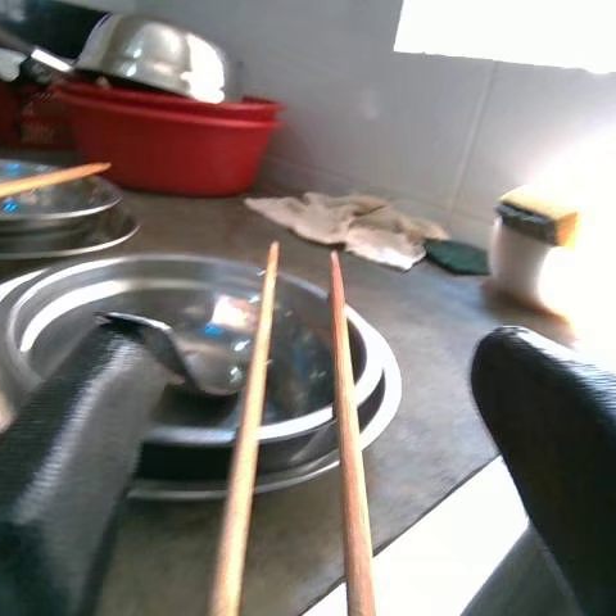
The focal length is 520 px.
**What's the physical length of the sponge @ (542, 217)? Answer in a sentence.**
Tip to tip, the sponge @ (542, 217) measures about 6.4 cm.

**To pick up the sponge @ (542, 217), how wide is it across? Answer in a sentence.**
Edge to edge, the sponge @ (542, 217) spans 3.2 cm.

**Quick question, how long is the steel bowl @ (136, 48)? Answer in a sentence.**
The actual length of the steel bowl @ (136, 48) is close to 17.7 cm.

**which is deeper the steel bowl @ (136, 48) or the sponge @ (542, 217)
Answer in a sentence.**
For the steel bowl @ (136, 48) versus the sponge @ (542, 217), the deeper object is the steel bowl.

**Measure the sponge @ (542, 217) to the steel bowl @ (136, 48), straight line. Answer in a sentence.**
The steel bowl @ (136, 48) lies at a distance from the sponge @ (542, 217) of about 46.2 cm.

